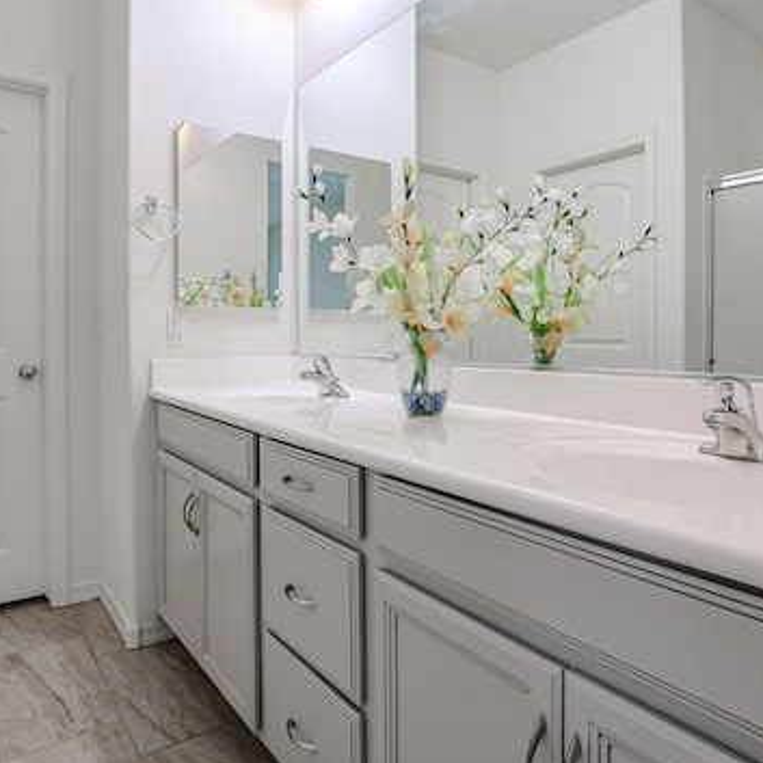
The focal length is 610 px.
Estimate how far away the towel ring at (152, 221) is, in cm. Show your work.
Endpoints: (154, 194), (154, 242)
True size ≈ 15.8 cm
Apparent size = 242 - 194 = 48 px
Distance = focal length × true size / apparent size = 610 × 15.8 / 48 = 200.8 cm
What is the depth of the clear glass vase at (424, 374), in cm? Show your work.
Endpoints: (415, 333), (409, 417)
True size ≈ 18.6 cm
Apparent size = √((415 - 409)² + (417 - 333)²) = 84 px
Distance = focal length × true size / apparent size = 610 × 18.6 / 84 = 135.1 cm
